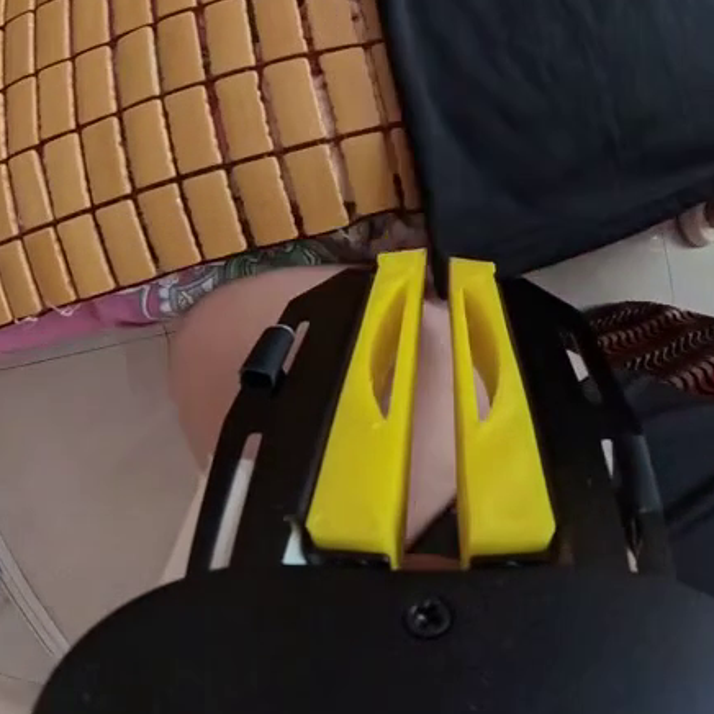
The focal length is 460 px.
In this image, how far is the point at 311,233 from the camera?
0.19 meters

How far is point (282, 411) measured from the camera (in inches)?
3.32

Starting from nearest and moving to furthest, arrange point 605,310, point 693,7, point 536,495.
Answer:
point 536,495, point 693,7, point 605,310

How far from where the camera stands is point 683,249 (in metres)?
0.69

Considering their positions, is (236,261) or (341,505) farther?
(236,261)

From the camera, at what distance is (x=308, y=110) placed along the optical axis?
171 mm

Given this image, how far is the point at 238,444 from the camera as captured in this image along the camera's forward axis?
0.267 ft

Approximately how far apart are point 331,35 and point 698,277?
852 millimetres

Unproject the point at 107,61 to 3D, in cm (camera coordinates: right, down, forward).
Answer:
(-12.1, -12.4, 16.7)

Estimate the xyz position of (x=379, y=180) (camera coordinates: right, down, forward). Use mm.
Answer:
(8, -73, 182)

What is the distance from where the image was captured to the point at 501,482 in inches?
2.79

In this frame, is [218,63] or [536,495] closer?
[536,495]

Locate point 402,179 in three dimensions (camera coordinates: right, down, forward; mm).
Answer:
(18, -74, 182)

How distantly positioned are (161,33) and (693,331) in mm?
586

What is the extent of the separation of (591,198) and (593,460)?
0.17m

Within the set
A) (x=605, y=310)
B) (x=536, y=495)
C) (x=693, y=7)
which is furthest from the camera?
(x=605, y=310)

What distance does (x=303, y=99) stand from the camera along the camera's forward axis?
17.0 centimetres

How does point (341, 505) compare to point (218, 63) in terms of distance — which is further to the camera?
point (218, 63)

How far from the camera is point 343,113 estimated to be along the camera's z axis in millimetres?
172

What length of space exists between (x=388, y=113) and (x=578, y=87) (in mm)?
90

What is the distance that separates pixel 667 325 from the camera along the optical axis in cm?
50.1

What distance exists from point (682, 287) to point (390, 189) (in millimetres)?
784

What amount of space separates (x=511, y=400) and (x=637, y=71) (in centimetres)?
19.2
